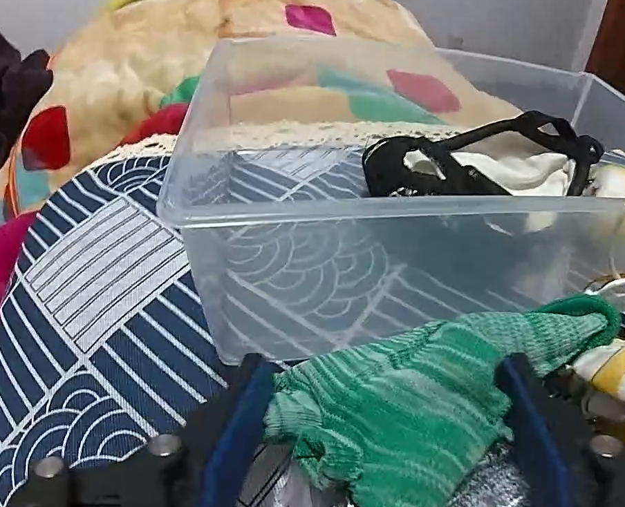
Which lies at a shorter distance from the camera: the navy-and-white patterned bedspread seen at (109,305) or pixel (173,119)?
navy-and-white patterned bedspread seen at (109,305)
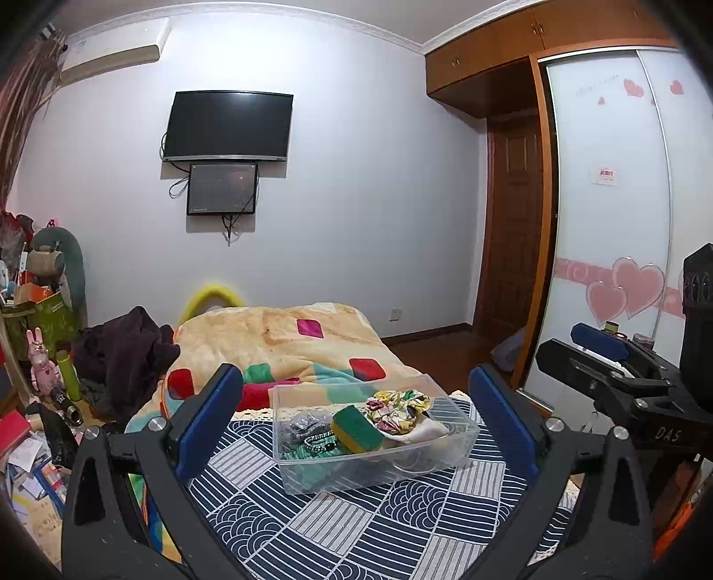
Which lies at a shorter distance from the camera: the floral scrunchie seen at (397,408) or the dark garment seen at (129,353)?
floral scrunchie
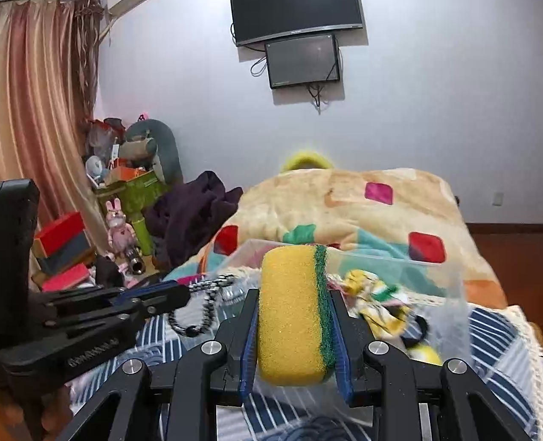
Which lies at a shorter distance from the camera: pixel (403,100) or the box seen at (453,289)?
box seen at (453,289)
